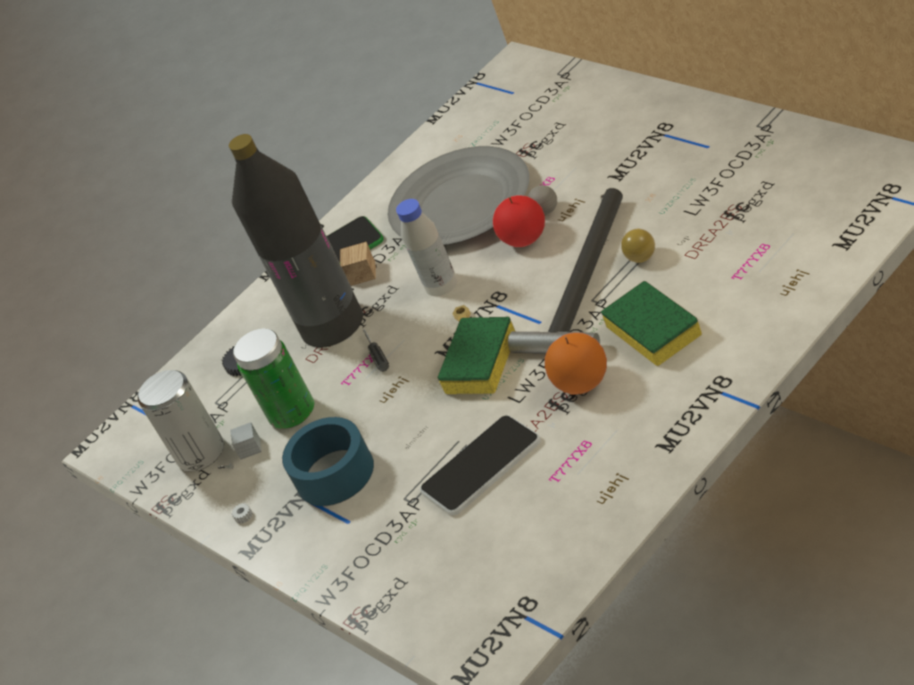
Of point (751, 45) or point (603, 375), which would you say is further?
point (751, 45)

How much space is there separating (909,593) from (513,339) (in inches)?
30.94

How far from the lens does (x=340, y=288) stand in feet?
7.483

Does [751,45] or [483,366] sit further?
[751,45]

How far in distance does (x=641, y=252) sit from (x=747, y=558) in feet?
2.251

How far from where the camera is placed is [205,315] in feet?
11.676

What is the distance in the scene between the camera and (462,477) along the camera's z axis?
6.755 feet

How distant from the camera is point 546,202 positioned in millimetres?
2342

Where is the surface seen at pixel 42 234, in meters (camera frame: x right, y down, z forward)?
(-0.920, -0.241, 3.960)

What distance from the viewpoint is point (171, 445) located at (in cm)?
219.3

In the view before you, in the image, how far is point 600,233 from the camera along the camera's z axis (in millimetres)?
2271

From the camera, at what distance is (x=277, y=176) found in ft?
7.108

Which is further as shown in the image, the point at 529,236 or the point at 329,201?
the point at 329,201

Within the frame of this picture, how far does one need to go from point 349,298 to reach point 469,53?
1.741 metres

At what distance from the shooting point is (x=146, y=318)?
3.613 m

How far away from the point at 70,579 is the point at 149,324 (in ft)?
2.128

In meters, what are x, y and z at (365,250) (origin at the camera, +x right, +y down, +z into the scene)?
(-0.122, -0.123, 2.378)
